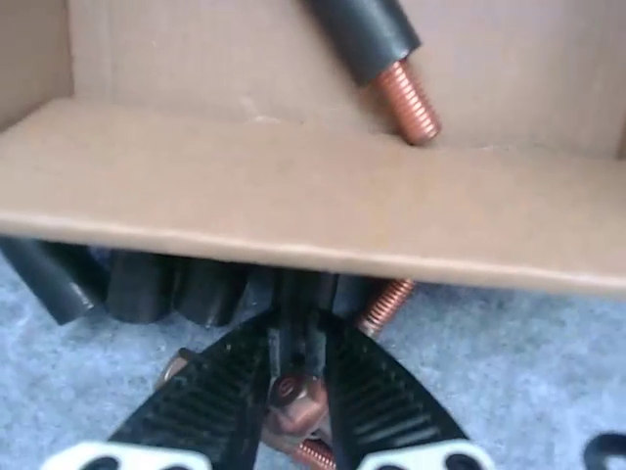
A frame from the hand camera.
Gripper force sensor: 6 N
(1) Measure the straight-line distance from point (399, 204) to the copper bolt at pixel (292, 394). [metres] Answer in JSON.
Solution: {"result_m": 0.058}
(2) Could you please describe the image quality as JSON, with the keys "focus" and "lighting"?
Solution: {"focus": "slightly soft", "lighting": "daylight-like and fairly even"}
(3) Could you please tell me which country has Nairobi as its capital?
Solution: Kenya
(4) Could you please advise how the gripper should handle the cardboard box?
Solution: Hold it gently by a wall so that the cardboard doesn't get crushed.
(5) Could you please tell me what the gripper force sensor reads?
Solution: The gripper force sensor reads 6 N.
(6) Depth of point (296, 322) from the viewer in metres? Answer in JSON.
Solution: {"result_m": 0.120}
(7) How much distance separates the camera from point (272, 76) in metres? Answer in JSON.
Solution: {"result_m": 0.116}
(8) Give me the depth of the copper bolt at pixel (292, 394). [metres] Answer in JSON.
Solution: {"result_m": 0.114}
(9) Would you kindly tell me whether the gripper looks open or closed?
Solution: Nearly closed
